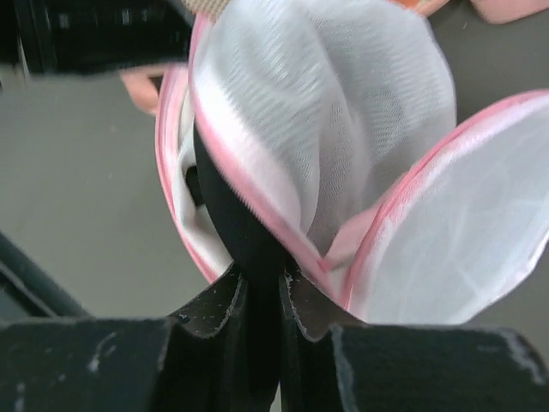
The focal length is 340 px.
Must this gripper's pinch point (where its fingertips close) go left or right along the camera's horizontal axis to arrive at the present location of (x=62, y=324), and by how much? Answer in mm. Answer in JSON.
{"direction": "left", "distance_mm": 17}

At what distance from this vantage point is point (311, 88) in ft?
0.39

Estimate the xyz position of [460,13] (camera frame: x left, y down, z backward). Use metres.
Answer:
(-0.127, -0.134, -0.227)

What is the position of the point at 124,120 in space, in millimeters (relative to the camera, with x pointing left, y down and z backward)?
(126, -74, -282)

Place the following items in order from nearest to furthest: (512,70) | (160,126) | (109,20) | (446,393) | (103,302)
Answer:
(446,393) < (109,20) < (160,126) < (512,70) < (103,302)

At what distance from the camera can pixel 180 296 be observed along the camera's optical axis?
273 millimetres

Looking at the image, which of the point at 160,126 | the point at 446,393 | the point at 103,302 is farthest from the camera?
the point at 103,302

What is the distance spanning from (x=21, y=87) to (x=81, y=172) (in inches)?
3.97

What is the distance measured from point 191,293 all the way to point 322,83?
0.20m

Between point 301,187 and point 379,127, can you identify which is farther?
point 379,127

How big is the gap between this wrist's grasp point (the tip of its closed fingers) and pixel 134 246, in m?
0.17

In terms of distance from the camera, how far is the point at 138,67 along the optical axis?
160mm

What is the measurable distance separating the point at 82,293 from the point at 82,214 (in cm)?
7.0

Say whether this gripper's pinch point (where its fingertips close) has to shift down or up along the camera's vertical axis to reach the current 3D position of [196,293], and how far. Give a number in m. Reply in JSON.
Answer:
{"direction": "down", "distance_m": 0.048}

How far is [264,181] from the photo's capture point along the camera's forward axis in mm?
108

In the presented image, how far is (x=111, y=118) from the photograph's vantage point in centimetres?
28.4

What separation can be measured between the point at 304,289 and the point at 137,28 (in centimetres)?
13.5

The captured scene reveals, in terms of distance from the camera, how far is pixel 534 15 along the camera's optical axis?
0.716ft

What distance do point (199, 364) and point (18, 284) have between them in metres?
0.37

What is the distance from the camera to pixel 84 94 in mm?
290

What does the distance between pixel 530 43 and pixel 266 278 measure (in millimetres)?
244

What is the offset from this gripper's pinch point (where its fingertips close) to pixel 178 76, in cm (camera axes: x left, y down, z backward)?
(4.9, -9.3, -3.6)

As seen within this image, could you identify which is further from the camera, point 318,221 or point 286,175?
point 318,221

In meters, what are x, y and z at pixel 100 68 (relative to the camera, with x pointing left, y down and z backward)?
(0.077, -0.062, -0.147)

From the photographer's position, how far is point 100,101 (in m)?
0.29

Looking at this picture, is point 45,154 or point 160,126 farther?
point 45,154

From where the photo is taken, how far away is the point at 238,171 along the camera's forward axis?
4.16 inches
